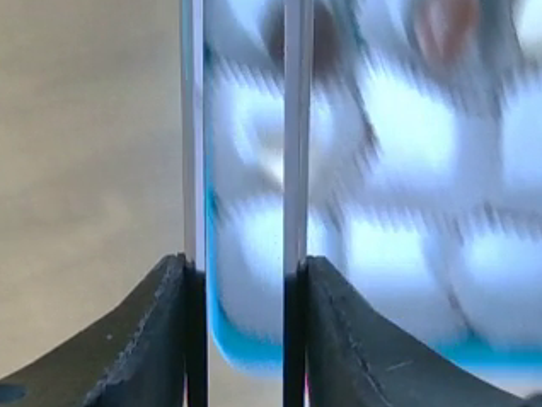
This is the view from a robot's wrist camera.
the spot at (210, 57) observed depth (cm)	29
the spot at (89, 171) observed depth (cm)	33
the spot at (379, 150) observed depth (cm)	28
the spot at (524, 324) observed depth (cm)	31
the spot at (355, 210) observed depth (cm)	29
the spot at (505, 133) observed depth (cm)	28
